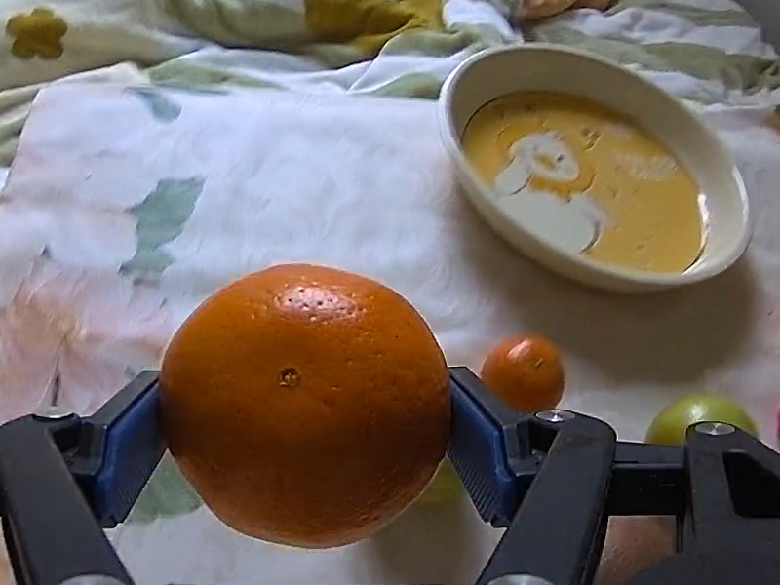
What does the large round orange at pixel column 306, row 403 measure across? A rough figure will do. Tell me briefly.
I'd estimate 52 mm.
